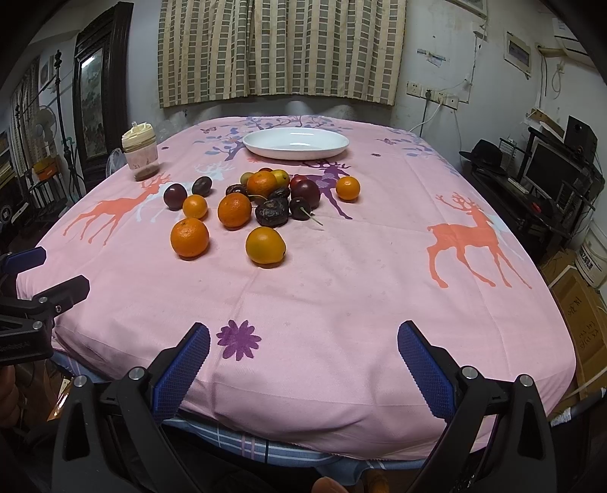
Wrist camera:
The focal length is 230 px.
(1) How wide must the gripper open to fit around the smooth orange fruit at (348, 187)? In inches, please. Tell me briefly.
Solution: About 1.5 inches across.
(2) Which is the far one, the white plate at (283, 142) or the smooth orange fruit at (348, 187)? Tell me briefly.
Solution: The white plate, it's more distant.
